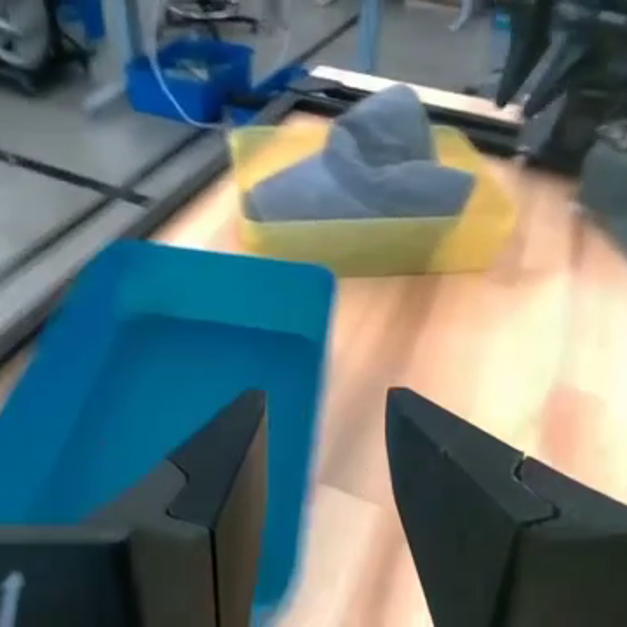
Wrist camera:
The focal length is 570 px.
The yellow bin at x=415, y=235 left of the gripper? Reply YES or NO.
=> NO
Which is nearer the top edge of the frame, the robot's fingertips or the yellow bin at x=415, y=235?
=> The yellow bin at x=415, y=235 is nearer the top of the frame than the robot's fingertips.
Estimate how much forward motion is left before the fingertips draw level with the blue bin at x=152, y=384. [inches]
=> Close to 11.5 inches.
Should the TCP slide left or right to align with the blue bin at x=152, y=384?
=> Left, as far as I can tell.
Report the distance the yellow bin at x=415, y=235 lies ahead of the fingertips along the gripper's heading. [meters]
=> Close to 0.404 meters.
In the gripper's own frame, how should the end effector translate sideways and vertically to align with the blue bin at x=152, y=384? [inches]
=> Go 4.2 inches left and 5.5 inches down.
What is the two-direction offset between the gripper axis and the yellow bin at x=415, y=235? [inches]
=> You'd move 4.4 inches right and 1.8 inches down.
